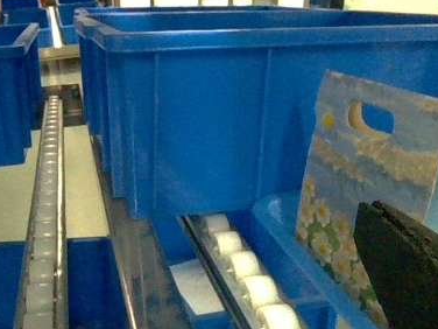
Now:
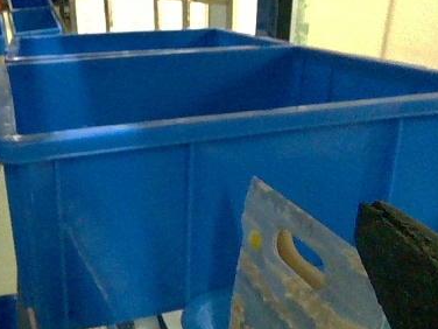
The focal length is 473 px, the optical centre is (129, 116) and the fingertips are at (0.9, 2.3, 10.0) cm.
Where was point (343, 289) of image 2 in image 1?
[411, 129]
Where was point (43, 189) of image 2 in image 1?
[143, 79]
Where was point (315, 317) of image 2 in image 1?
[384, 162]
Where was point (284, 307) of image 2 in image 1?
[355, 165]
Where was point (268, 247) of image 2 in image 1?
[340, 122]
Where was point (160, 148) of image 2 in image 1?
[243, 51]
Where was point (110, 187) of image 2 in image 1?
[199, 83]
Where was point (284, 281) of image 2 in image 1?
[356, 143]
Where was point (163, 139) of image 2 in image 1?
[246, 42]
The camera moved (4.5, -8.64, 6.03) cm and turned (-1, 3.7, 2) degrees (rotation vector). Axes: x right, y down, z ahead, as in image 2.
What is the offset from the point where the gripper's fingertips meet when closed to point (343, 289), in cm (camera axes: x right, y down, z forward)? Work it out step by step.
Match in image 1: (411, 129)
Lens distortion: small
With the camera's turn undone = (411, 129) rotated by (1, -3.7, -2) degrees = (371, 111)
Disparity in y = 111 - 289 = -178 px
Pixels from centre = 111 - 116 = -5 px
Depth = (focal length × move down - pixels from centre × move ahead) / disparity = (473 × (-8.64) - (-5) × 6.03) / (-178) = (-4086.72 - (-30.15)) / (-178) = -4056.57 / (-178) = 22.8 cm
Right of the camera = (x - centre x) × depth / focal length = (343 - 129) × 22.8 / 473 = 10.3 cm
Down from the camera = (y - centre y) × depth / focal length = (289 - 116) × 22.8 / 473 = 8.3 cm
From the fingertips = (right, down, depth) - fingertips = (10.3, 8.3, 22.8) - (0.9, 2.3, 10.0) = (9.4, 6.0, 12.8) cm
Between the fingers? no
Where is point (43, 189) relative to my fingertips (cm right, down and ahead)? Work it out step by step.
Match in image 1: (143, 79)
Lens distortion: small
With the camera's turn undone = (143, 79) rotated by (1, -3.7, -2) degrees = (111, 71)
Disparity in y = 71 - 189 = -118 px
Pixels from centre = 71 - 116 = -45 px
Depth = (focal length × move down - pixels from centre × move ahead) / disparity = (473 × (-8.64) - (-45) × 6.03) / (-118) = (-4086.72 - (-271.35)) / (-118) = -3815.37 / (-118) = 32.3 cm
Right of the camera = (x - centre x) × depth / focal length = (43 - 129) × 32.3 / 473 = -5.9 cm
Down from the camera = (y - centre y) × depth / focal length = (189 - 116) × 32.3 / 473 = 5.0 cm
From the fingertips = (right, down, depth) - fingertips = (-5.9, 5.0, 32.3) - (0.9, 2.3, 10.0) = (-6.8, 2.7, 22.3) cm
Between the fingers? no
